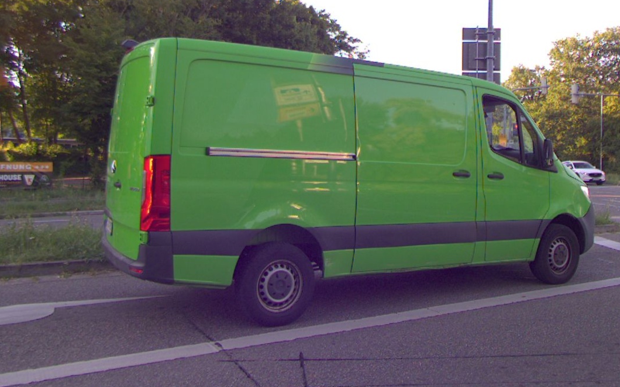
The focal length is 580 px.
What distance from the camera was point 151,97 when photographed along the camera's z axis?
14.6ft

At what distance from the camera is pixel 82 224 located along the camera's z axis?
28.0 feet

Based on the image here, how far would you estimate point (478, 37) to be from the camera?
104 ft

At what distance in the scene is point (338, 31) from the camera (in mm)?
65117

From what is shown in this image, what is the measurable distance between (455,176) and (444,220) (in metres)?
0.46

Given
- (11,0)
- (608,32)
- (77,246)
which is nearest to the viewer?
(77,246)

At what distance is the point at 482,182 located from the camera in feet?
20.1

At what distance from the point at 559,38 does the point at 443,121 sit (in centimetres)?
8038

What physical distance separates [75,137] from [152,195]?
21.4m

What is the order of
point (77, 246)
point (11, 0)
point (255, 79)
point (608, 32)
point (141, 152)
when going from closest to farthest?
point (141, 152) → point (255, 79) → point (77, 246) → point (11, 0) → point (608, 32)

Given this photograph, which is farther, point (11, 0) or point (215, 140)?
point (11, 0)

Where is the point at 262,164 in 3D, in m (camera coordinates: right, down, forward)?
(-0.40, -0.24, 4.85)

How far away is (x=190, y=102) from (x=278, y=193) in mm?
1030

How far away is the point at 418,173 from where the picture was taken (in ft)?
18.6

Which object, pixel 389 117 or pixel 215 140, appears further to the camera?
pixel 389 117

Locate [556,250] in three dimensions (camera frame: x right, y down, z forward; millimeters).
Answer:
(2948, 657, 6795)

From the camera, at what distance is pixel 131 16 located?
30.1 metres

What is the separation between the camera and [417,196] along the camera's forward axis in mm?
5685

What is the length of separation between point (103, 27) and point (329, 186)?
2288cm

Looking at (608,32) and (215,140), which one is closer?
(215,140)

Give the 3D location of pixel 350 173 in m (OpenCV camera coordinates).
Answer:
(0.38, -0.18, 5.34)

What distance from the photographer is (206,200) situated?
4667mm

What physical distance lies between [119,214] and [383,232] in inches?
91.9
